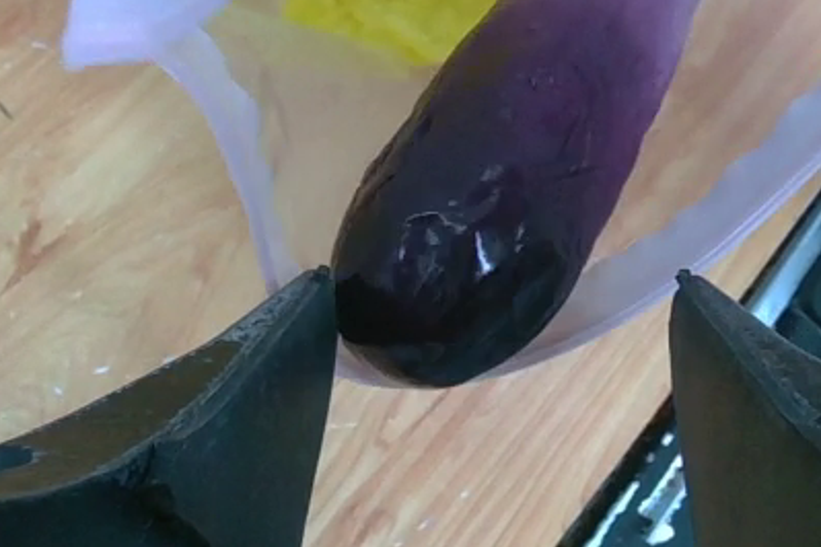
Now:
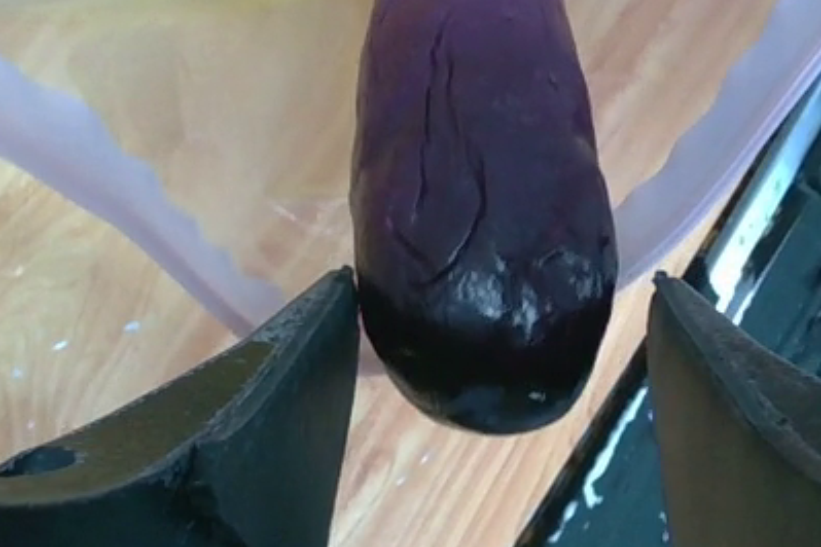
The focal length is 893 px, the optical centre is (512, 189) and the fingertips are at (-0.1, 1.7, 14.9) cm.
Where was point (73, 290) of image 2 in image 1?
[122, 320]
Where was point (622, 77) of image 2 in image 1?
[643, 191]
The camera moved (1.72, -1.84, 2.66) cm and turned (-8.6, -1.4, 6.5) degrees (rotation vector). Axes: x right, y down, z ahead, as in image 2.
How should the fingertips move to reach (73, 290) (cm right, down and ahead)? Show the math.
In image 1: (122, 320)
Lens distortion: small
With the camera's turn undone = (122, 320) rotated by (8.6, 1.4, -6.5) degrees = (162, 226)
Parallax in x = 162 - 73 = 89 px
Pixels from centre = 162 - 512 = -350 px
Depth = (focal length * move right - pixels from centre * move ahead) / parallax = (893 * 1.72 - (-350) * 2.66) / 89 = (1535.96 - (-931)) / 89 = 2466.96 / 89 = 27.7 cm
Right of the camera = (x - centre x) * depth / focal length = (73 - 512) * 27.7 / 893 = -13.6 cm
Down from the camera = (y - centre y) * depth / focal length = (290 - 189) * 27.7 / 893 = 3.1 cm
Offset = (right, down, depth) - fingertips = (-13.6, 3.1, 27.7) - (-0.1, 1.7, 14.9) = (-13.5, 1.4, 12.8) cm
Would the fingertips close on that exact spot? no
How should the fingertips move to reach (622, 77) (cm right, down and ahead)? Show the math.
In image 1: (643, 191)
Lens distortion: small
With the camera's turn undone = (643, 191) rotated by (8.6, 1.4, -6.5) degrees = (659, 40)
Parallax in x = 659 - 622 = 37 px
Pixels from centre = 659 - 512 = 147 px
Depth = (focal length * move right - pixels from centre * move ahead) / parallax = (893 * 1.72 - 147 * 2.66) / 37 = (1535.96 - 391.02) / 37 = 1144.94 / 37 = 30.9 cm
Right of the camera = (x - centre x) * depth / focal length = (622 - 512) * 30.9 / 893 = 3.8 cm
Down from the camera = (y - centre y) * depth / focal length = (77 - 189) * 30.9 / 893 = -3.9 cm
Offset = (right, down, depth) - fingertips = (3.8, -3.9, 30.9) - (-0.1, 1.7, 14.9) = (3.9, -5.6, 16.0) cm
Would the fingertips close on that exact spot? no
